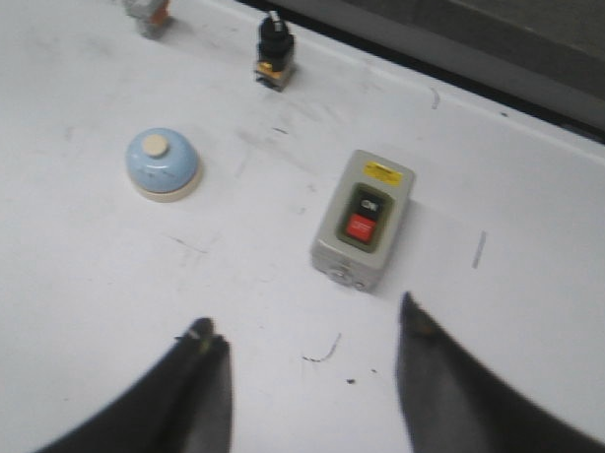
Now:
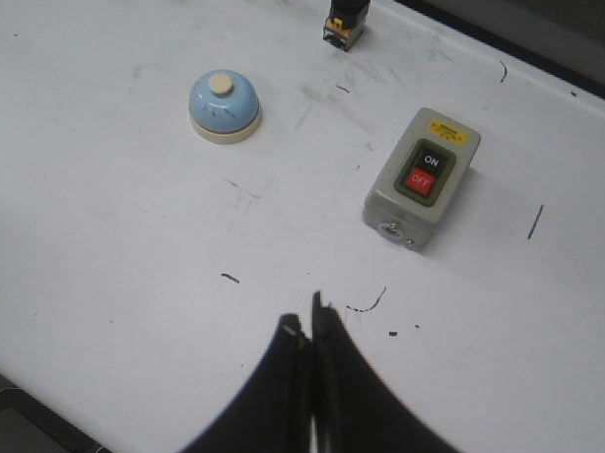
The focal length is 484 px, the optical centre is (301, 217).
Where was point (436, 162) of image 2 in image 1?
[374, 207]
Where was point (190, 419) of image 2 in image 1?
out of view
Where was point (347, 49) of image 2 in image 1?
[280, 89]
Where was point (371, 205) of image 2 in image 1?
[317, 254]
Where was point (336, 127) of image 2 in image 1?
[277, 171]
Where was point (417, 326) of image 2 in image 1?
[373, 370]
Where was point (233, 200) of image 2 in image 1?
[179, 260]
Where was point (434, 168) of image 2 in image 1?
[372, 213]
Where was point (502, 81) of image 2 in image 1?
[434, 108]
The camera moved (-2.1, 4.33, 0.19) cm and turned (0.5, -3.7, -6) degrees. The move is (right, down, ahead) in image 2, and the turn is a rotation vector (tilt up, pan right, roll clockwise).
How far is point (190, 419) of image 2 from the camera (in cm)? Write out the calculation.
In image 1: out of view, so can't triangulate
Estimated depth ~ 32.9 cm
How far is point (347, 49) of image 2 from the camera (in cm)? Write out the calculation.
In image 1: (280, 89)
Lens distortion: small
Without the rotation = (280, 89) rotated by (-0.5, 3.7, 6) degrees = (324, 94)
Parallax in y = 94 - 49 = 45 px
Pixels from centre = 94 - 217 = -123 px
Depth = (focal length * move down - pixels from centre * move ahead) / parallax = (484 * 4.33 - (-123) * 0.19) / 45 = (2095.72 - (-23.37)) / 45 = 2119.09 / 45 = 47.1 cm
